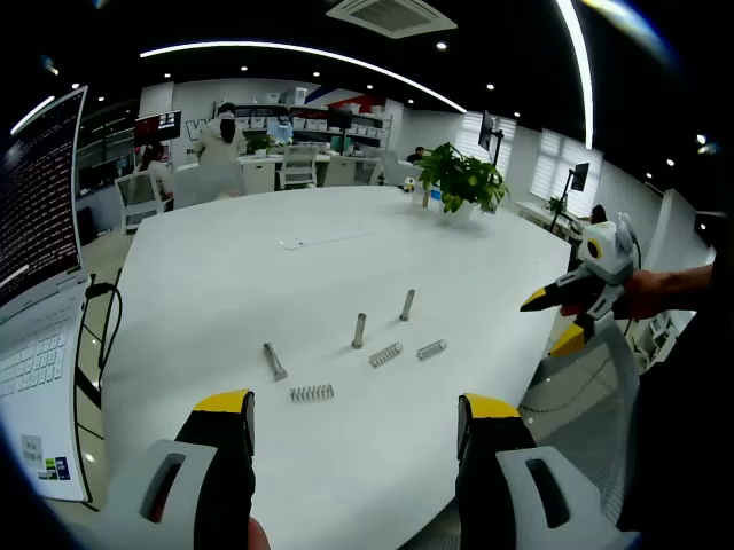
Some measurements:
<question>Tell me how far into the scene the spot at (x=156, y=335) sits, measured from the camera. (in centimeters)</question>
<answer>Roughly 30.2 centimeters from the viewpoint.</answer>
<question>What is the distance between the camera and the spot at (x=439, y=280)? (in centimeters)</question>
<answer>Looks like 52.5 centimeters.</answer>
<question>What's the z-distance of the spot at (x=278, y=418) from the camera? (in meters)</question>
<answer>That's 0.246 meters.</answer>
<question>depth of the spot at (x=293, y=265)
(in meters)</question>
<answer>That's 0.516 meters.</answer>
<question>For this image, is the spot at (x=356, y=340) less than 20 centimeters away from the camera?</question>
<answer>No</answer>
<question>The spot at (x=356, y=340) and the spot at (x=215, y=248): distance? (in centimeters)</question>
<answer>I get 46.5 centimeters.</answer>
